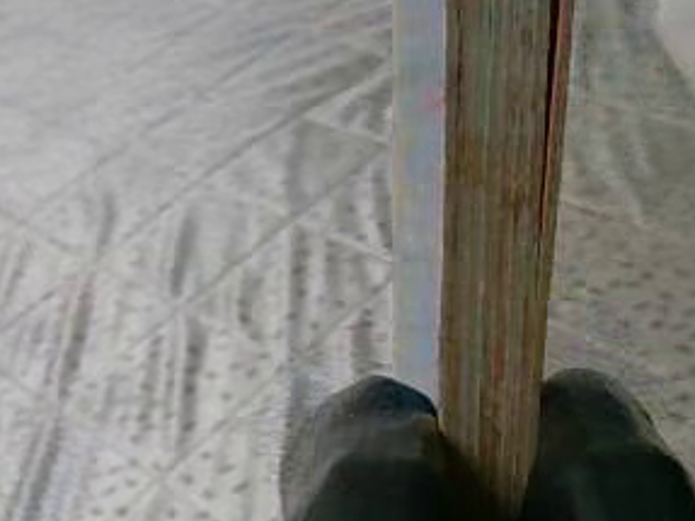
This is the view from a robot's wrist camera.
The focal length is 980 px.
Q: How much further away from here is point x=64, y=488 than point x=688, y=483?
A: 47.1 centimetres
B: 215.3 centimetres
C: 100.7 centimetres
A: A: 47.1 centimetres
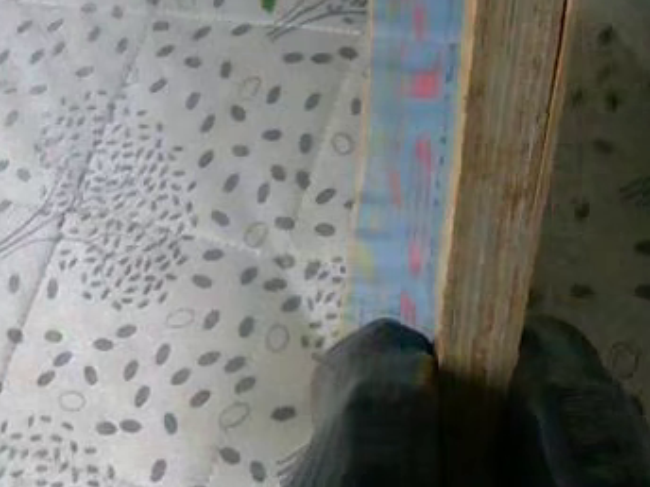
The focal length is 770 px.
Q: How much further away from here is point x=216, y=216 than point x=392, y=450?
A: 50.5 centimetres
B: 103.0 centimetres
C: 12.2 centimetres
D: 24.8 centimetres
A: D: 24.8 centimetres
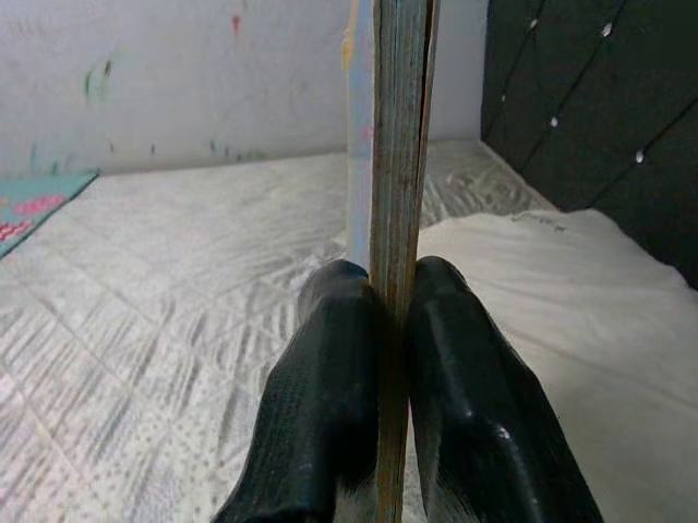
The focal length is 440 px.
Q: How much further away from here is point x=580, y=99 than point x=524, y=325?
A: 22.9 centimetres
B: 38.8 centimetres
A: B: 38.8 centimetres
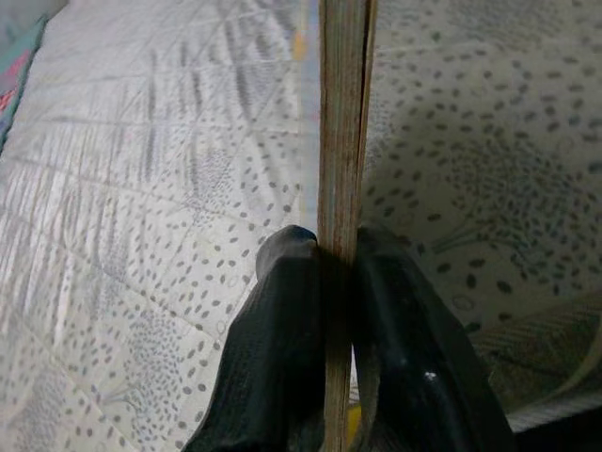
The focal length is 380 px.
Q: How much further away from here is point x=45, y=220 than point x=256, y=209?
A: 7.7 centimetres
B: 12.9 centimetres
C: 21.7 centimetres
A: C: 21.7 centimetres
